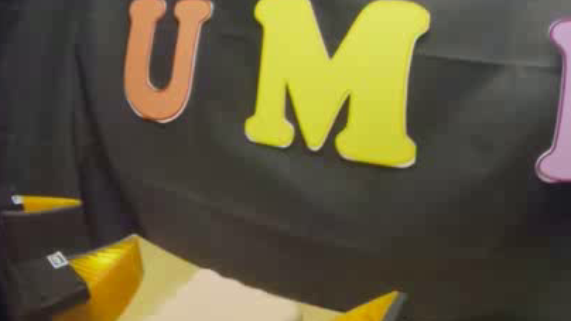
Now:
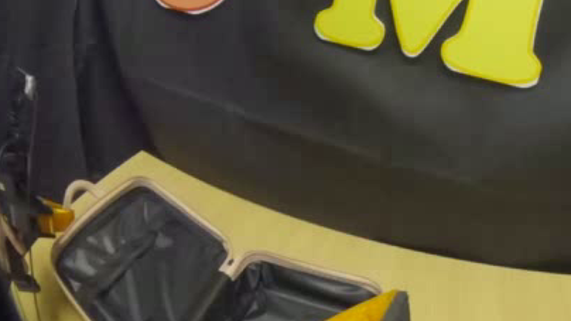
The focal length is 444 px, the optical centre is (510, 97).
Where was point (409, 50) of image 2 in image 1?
[312, 145]
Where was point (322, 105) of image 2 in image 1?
[259, 193]
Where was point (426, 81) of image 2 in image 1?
[328, 168]
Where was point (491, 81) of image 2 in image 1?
[376, 164]
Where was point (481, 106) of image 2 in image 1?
[372, 186]
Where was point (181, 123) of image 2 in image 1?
[159, 210]
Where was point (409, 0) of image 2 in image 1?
[306, 105]
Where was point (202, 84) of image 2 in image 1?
[172, 180]
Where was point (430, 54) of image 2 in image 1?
[328, 147]
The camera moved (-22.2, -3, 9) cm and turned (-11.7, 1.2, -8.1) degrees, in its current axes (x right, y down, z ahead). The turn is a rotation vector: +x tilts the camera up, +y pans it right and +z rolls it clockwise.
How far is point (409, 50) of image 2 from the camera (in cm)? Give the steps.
In image 1: (312, 145)
Lens distortion: too large to triangulate
Depth ≈ 65.3 cm
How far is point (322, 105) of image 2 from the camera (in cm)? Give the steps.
In image 1: (259, 193)
Lens distortion: too large to triangulate
Depth ≈ 68.3 cm
